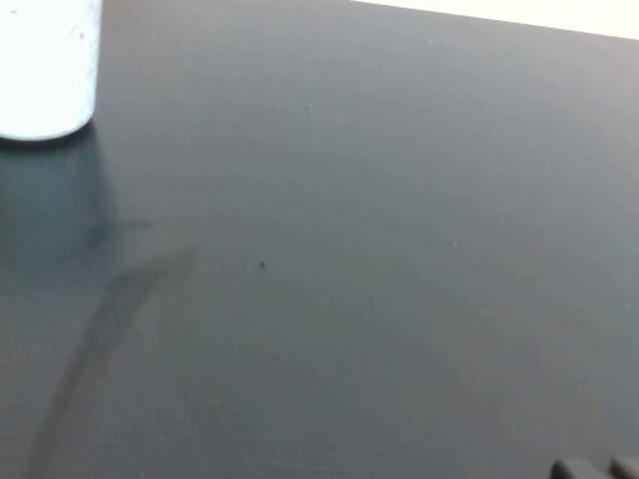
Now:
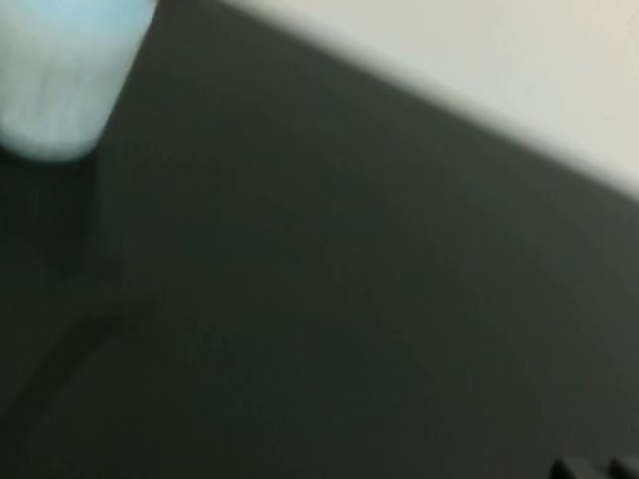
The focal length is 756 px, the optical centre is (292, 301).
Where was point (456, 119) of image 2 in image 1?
[448, 43]
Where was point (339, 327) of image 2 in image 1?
[399, 234]
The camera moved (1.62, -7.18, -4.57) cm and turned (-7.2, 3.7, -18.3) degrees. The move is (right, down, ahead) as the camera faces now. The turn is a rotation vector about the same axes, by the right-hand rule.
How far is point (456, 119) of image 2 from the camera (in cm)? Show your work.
Match in image 1: (448, 43)
Lens distortion: small
Without the rotation = (448, 43) rotated by (7.2, -3.7, 18.3) degrees = (495, -4)
Shift in y = -4 - 119 = -123 px
Pixels from centre = -4 - 301 = -305 px
Depth = (focal length × move down - pixels from centre × move ahead) / shift = (756 × (-7.18) - (-305) × (-4.57)) / (-123) = (-5428.08 - 1393.85) / (-123) = -6821.93 / (-123) = 55.5 cm
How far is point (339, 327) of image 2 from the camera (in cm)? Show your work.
Match in image 1: (399, 234)
Lens distortion: small
Without the rotation = (399, 234) rotated by (7.2, -3.7, 18.3) degrees = (383, 169)
Shift in y = 169 - 327 = -158 px
Pixels from centre = 169 - 301 = -132 px
Depth = (focal length × move down - pixels from centre × move ahead) / shift = (756 × (-7.18) - (-132) × (-4.57)) / (-158) = (-5428.08 - 603.24) / (-158) = -6031.32 / (-158) = 38.2 cm
